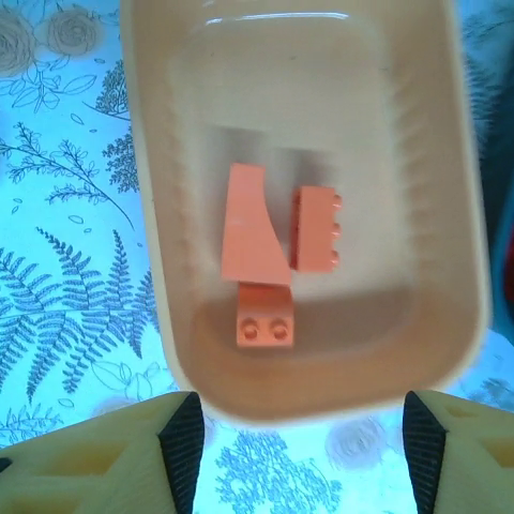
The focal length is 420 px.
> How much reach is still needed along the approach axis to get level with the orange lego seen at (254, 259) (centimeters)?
Estimated 13.4cm.
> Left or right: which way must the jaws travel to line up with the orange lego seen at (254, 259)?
I'm going with left.
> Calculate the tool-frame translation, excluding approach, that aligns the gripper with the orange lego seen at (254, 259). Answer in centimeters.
Go 2.4cm left and 2.8cm down.
